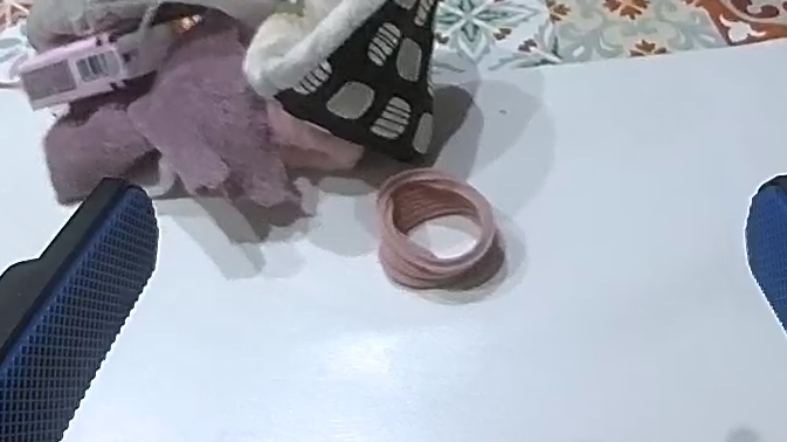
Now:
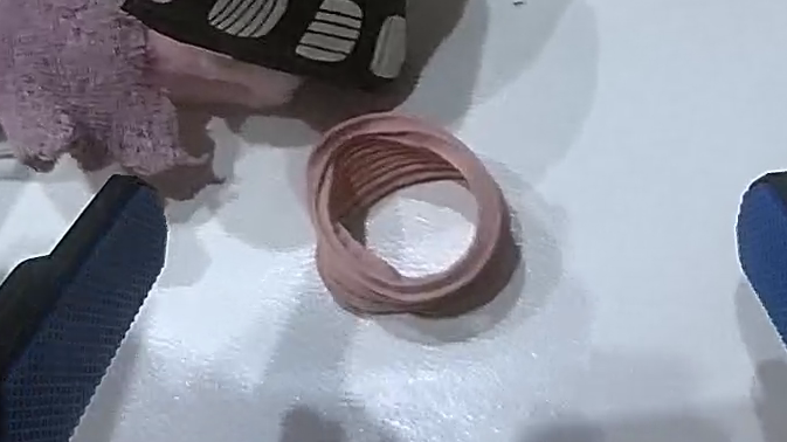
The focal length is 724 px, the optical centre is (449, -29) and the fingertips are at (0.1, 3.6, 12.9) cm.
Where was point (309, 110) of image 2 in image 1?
[365, 173]
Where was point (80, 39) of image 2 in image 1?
[227, 116]
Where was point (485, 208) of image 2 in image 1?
[485, 228]
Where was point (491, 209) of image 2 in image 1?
[488, 229]
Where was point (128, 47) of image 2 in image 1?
[256, 123]
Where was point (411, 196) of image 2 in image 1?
[433, 224]
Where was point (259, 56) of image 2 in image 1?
[347, 132]
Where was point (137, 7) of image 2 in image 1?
[286, 96]
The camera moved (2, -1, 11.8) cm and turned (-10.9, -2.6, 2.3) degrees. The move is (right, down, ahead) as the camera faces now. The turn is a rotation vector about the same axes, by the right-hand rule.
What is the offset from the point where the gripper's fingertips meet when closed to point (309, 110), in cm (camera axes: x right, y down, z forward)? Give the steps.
Match in image 1: (365, 173)
Lens distortion: small
With the camera's turn undone = (365, 173) rotated by (10.9, 2.6, -2.3) degrees = (406, 32)
Parallax in x = 406 - 309 = 97 px
Pixels from centre = 406 - 449 = -43 px
Depth = (focal length * move right - pixels from centre * move ahead) / parallax = (724 * 2 - (-43) * 11.8) / 97 = (1448 - (-507.4)) / 97 = 1955.4 / 97 = 20.2 cm
Right of the camera: about -4.0 cm
Down from the camera: about 4.0 cm
Offset = (right, down, depth) - fingertips = (-4.0, 4.0, 20.2) - (0.1, 3.6, 12.9) = (-4.1, 0.4, 7.3) cm
Between the fingers? no
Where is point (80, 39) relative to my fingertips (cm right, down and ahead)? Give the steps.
Match in image 1: (227, 116)
Lens distortion: too large to triangulate
Depth by eye: about 16.8 cm
Right of the camera: about -9.5 cm
Down from the camera: about 1.8 cm
Offset = (right, down, depth) - fingertips = (-9.5, 1.8, 16.8) - (0.1, 3.6, 12.9) = (-9.6, -1.8, 3.9) cm
Between the fingers? no
